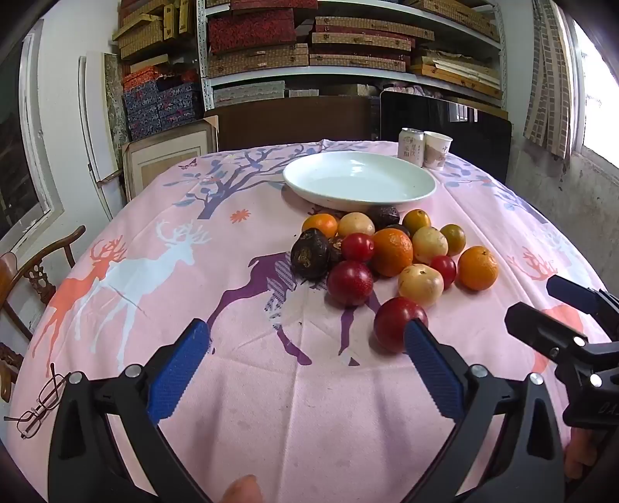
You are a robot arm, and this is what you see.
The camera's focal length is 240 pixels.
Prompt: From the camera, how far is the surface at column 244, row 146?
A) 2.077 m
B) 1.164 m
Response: B

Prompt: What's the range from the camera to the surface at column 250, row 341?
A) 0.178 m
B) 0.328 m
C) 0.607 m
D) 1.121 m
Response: A

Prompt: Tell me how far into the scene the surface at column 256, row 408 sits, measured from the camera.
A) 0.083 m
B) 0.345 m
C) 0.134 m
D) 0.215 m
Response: C

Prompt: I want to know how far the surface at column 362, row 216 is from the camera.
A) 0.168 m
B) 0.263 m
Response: B

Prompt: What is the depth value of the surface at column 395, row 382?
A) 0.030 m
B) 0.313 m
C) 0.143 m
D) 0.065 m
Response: C

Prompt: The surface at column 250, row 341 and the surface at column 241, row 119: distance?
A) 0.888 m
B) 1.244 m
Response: B

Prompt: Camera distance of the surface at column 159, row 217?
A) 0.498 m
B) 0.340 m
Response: B

